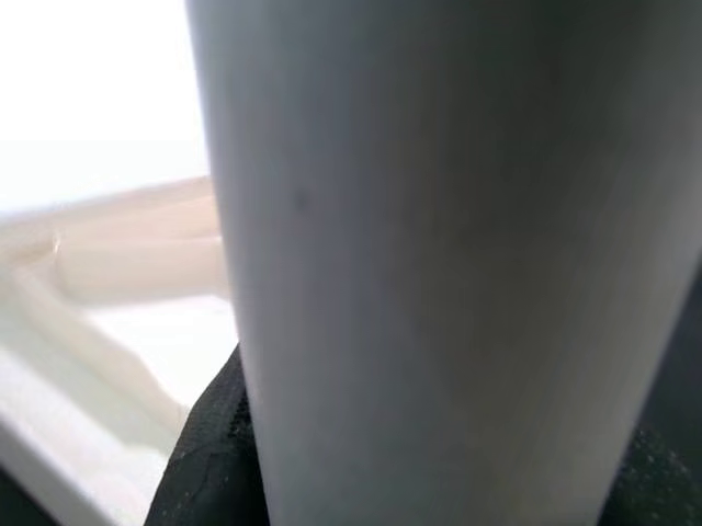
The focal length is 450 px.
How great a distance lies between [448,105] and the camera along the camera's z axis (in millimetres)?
41

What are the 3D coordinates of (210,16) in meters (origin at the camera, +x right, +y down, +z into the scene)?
(-0.015, -0.025, 0.046)

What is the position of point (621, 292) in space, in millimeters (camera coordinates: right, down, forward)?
(33, 4, 54)

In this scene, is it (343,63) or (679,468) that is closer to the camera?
(343,63)

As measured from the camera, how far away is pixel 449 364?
5.0cm

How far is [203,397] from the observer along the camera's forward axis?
0.229ft

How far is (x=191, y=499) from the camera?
56 millimetres

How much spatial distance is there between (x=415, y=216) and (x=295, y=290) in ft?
0.057

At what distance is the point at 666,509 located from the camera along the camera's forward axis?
5.8 centimetres

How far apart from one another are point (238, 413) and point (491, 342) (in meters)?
0.038

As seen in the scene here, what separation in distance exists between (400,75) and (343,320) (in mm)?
27

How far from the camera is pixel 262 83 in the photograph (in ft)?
0.149

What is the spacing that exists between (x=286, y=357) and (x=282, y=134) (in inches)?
1.10

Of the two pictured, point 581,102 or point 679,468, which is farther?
point 679,468

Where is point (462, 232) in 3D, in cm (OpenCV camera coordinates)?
(1.1, -0.3, 4.5)

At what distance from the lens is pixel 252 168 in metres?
0.051

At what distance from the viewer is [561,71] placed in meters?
0.039

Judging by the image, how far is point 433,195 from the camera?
4.4 cm

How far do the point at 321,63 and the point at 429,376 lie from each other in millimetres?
36

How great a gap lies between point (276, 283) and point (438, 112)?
1.07 inches
